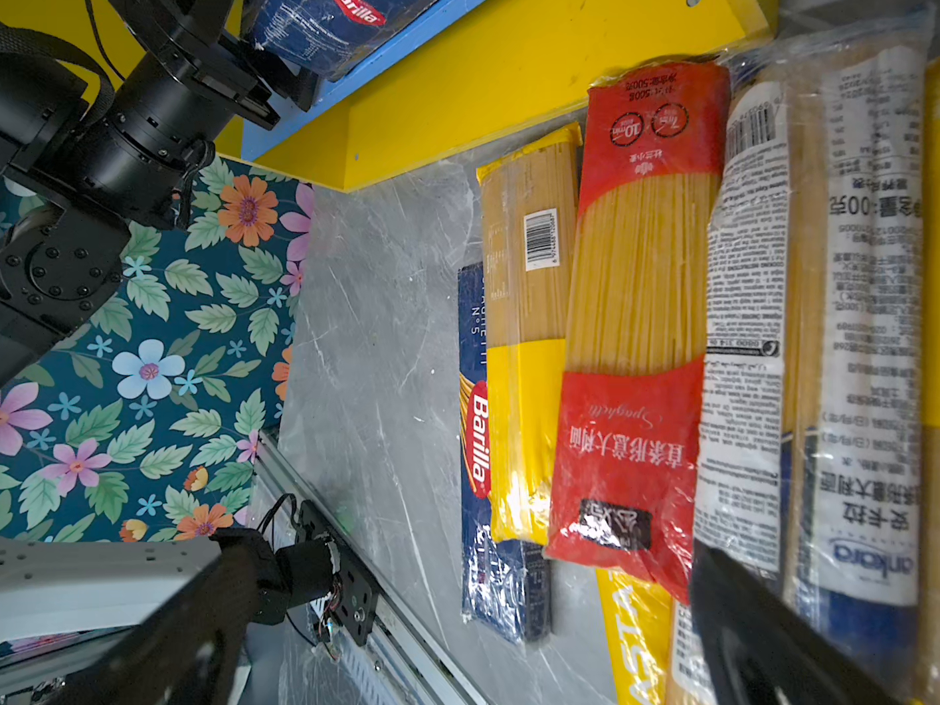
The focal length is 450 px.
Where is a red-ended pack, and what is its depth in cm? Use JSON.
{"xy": [622, 494], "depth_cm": 23.8}
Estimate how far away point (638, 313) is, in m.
0.255
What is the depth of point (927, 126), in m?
0.187
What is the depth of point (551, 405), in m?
0.293
